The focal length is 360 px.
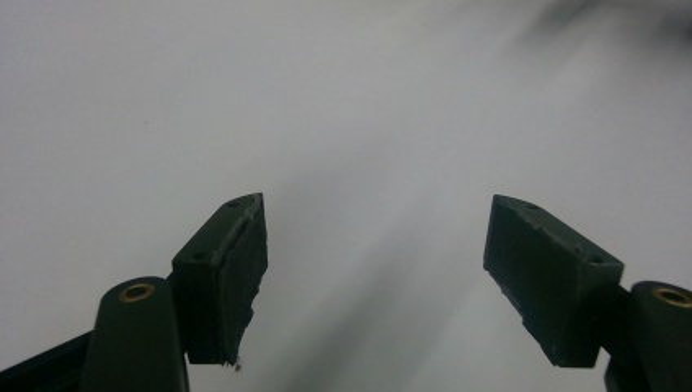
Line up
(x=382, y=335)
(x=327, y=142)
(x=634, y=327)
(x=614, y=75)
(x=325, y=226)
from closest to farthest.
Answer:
(x=634, y=327) < (x=382, y=335) < (x=325, y=226) < (x=327, y=142) < (x=614, y=75)

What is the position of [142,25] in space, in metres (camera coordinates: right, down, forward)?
(-0.148, -0.124, 0.256)

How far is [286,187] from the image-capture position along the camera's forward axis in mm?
193

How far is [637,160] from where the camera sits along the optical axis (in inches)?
8.38

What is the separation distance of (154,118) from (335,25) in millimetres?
145

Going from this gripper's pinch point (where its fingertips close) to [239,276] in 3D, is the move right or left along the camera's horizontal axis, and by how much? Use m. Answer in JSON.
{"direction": "left", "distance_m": 0.033}

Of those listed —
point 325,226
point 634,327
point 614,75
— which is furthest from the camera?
point 614,75

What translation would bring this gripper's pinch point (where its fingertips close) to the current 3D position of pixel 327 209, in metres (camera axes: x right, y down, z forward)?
(-0.020, 0.000, 0.073)

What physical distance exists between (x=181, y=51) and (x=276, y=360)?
21.2cm

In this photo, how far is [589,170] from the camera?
20.8 cm

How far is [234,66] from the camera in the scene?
0.783 feet

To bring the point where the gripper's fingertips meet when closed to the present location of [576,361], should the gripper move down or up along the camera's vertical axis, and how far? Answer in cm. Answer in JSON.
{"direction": "down", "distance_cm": 2.7}

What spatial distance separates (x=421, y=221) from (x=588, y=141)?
12.5 centimetres

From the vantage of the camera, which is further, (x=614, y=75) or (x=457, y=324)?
(x=614, y=75)

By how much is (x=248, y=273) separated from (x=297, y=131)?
0.461 feet

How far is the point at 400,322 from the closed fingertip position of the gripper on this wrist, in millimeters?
69

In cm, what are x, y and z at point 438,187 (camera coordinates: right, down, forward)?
(5.1, -0.5, 19.7)

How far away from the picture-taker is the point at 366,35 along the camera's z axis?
26.1 cm

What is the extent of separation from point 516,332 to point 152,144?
0.214 meters

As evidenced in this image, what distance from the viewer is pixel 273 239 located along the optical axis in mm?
177

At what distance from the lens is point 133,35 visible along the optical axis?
250 millimetres

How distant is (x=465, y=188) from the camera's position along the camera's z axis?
197mm

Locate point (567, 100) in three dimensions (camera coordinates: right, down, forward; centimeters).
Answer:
(14.8, -6.4, 23.6)

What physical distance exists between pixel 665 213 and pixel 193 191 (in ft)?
0.850

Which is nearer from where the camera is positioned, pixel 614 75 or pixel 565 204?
pixel 565 204

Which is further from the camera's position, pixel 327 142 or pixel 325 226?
pixel 327 142

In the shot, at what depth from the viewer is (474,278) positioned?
0.562 ft
